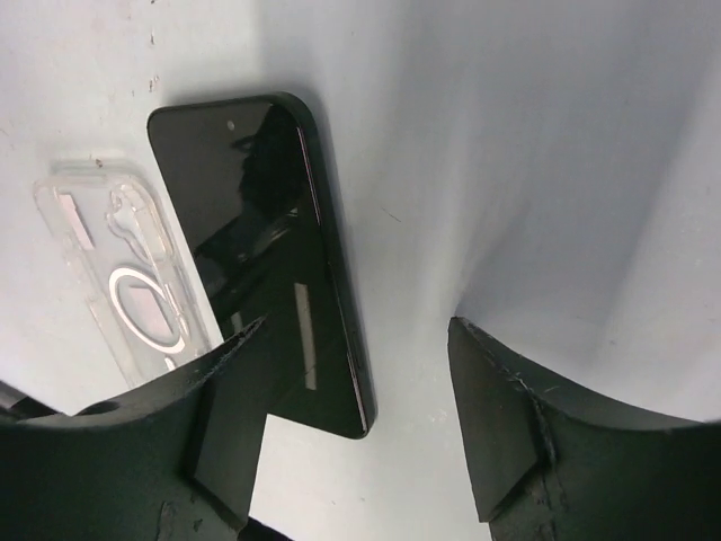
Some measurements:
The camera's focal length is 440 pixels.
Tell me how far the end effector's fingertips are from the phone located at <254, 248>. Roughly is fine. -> around 5 centimetres
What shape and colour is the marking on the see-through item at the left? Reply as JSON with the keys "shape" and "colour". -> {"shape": "ring", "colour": "white"}
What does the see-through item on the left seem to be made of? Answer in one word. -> Plastic
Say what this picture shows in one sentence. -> A black phone lies beside a clear phone case on a pale surface, with two dark gripper fingers reaching in from the bottom of the view.
